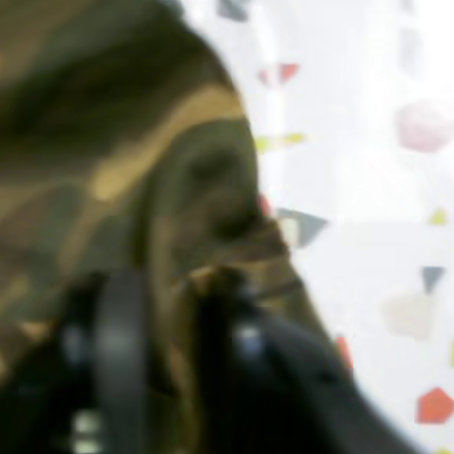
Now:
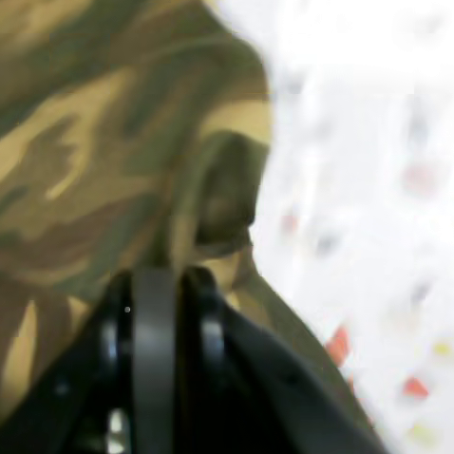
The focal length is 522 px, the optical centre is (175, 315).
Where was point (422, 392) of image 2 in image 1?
[444, 406]
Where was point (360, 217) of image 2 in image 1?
[346, 187]
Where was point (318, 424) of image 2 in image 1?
on the gripper
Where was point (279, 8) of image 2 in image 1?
out of view
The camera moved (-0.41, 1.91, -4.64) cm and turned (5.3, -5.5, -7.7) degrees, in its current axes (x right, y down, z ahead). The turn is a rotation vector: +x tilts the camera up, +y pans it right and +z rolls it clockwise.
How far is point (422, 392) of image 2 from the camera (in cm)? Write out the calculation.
Match in image 1: (444, 406)
Lens distortion: small
Corrected for the turn = (444, 406) rotated by (-5.3, 5.5, 7.7) degrees = (499, 505)
Parallax in y = 505 - 392 = 113 px
Pixels from centre = 505 - 315 = 190 px
Depth = (focal length · move down - pixels from centre · move ahead) / parallax = (522 · 1.91 - 190 · (-4.64)) / 113 = (997.02 - (-881.6)) / 113 = 1878.62 / 113 = 16.6 cm
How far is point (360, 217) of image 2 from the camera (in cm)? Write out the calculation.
Match in image 1: (346, 187)
Lens distortion: small
Corrected for the turn = (346, 187) rotated by (-5.3, 5.5, 7.7) degrees = (413, 261)
Parallax in x = 413 - 360 = 53 px
Pixels from centre = 413 - 175 = 238 px
Depth = (focal length · move right - pixels from centre · move ahead) / parallax = (522 · (-0.41) - 238 · (-4.64)) / 53 = (-214.02 - (-1104.32)) / 53 = 890.3 / 53 = 16.8 cm
